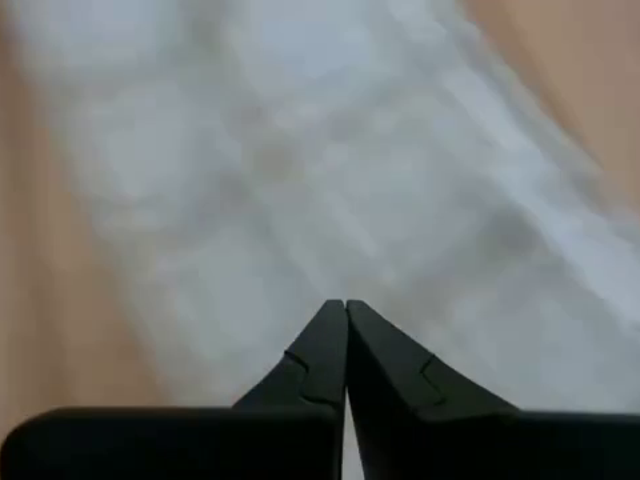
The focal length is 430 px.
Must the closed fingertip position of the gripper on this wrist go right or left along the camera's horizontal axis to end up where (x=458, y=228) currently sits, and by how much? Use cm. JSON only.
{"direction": "right", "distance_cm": 4.9}

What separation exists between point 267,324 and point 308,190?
59mm

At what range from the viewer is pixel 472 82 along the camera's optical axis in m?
0.197

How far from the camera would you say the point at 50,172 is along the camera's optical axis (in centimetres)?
19.4

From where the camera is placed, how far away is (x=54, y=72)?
20.7 centimetres

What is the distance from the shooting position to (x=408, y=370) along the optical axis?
0.070m

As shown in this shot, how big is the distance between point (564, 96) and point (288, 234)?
13.8 cm

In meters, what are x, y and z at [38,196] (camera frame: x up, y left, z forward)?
(0.020, 0.129, 0.192)

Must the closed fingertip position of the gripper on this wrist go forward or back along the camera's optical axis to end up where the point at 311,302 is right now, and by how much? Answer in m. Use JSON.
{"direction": "forward", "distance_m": 0.064}

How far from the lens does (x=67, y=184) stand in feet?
0.629

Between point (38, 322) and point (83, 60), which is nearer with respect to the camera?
point (38, 322)

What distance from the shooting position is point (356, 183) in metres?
0.184

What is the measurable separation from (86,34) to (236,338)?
16.9cm

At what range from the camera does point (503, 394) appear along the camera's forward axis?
0.163 metres

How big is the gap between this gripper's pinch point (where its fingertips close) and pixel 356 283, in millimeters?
66

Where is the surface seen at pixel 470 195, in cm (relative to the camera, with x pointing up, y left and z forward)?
(1.9, -6.3, 18.2)

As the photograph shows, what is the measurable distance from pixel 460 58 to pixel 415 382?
0.179 metres

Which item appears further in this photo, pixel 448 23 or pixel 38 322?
pixel 448 23

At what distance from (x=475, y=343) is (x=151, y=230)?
0.140 m

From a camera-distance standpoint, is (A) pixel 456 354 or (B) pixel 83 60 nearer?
(A) pixel 456 354

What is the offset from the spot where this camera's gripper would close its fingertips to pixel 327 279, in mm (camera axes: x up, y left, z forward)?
(3, 4, 66)

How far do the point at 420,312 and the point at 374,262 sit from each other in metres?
0.027

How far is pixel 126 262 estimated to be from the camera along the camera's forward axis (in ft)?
0.591

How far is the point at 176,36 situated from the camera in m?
0.206

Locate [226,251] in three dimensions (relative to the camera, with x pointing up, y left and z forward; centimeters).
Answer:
(-0.5, 3.9, 17.9)
